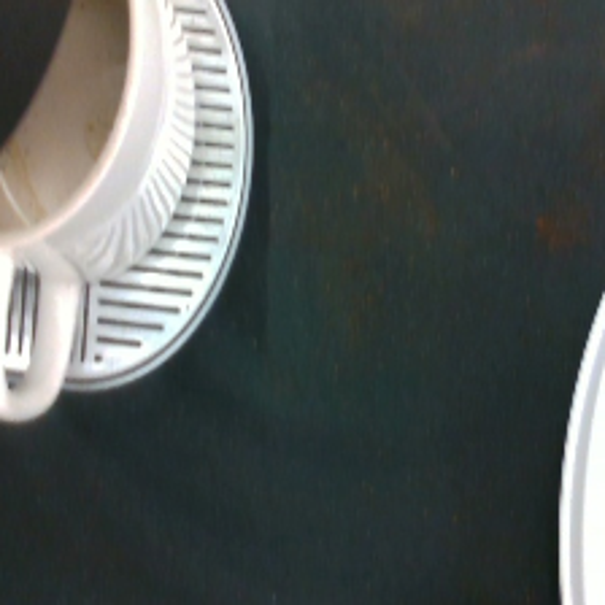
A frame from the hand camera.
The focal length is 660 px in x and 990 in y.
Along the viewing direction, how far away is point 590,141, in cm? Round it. 33 centimeters.
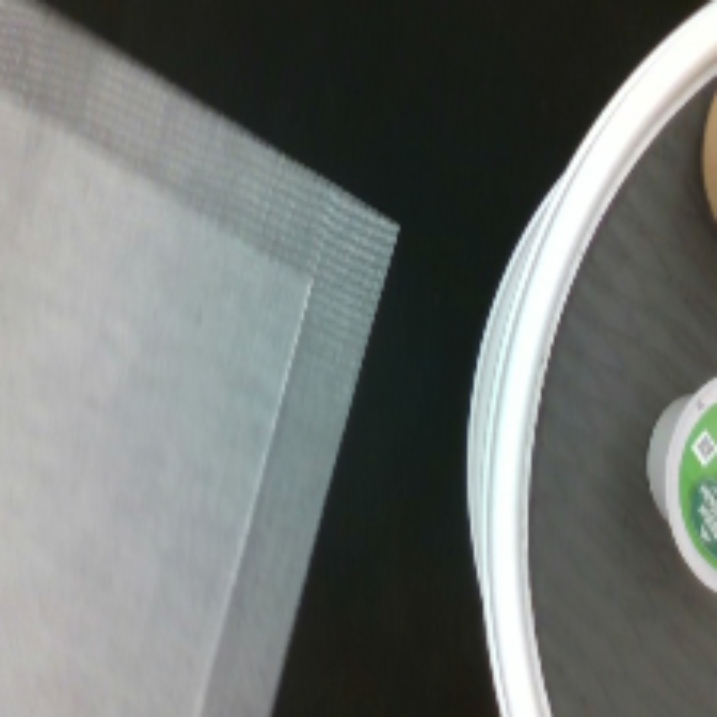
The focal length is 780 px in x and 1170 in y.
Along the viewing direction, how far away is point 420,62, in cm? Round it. 50 centimeters.
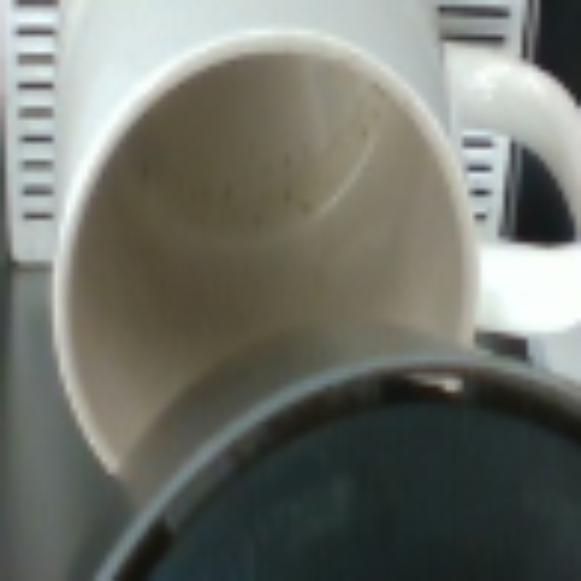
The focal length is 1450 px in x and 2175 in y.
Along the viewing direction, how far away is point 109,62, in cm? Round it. 32 centimeters.
